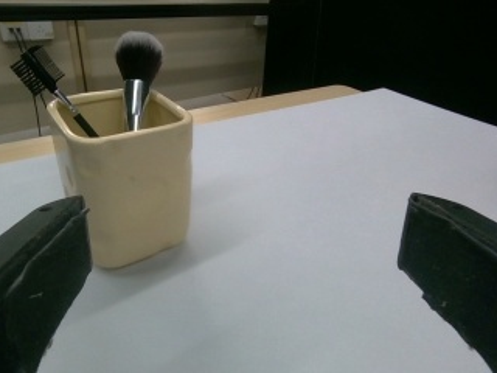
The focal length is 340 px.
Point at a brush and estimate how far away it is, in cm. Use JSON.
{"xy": [139, 48], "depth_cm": 24.3}
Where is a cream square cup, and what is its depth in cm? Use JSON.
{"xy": [123, 167], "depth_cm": 20.4}
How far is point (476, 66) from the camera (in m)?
0.934
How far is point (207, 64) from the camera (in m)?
1.718
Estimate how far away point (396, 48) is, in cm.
113.7
